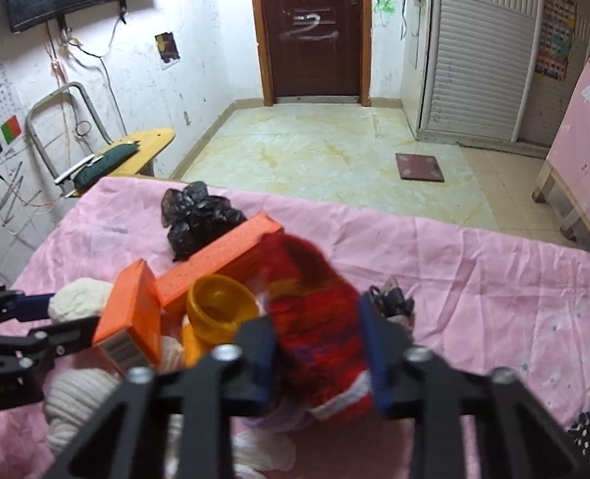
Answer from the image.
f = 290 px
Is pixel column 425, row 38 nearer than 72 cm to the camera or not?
No
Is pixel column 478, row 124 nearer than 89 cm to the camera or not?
No
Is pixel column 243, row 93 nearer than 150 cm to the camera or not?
No
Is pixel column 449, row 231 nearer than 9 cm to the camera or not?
No
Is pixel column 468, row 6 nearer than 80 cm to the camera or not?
No
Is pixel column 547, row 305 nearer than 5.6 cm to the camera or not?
No
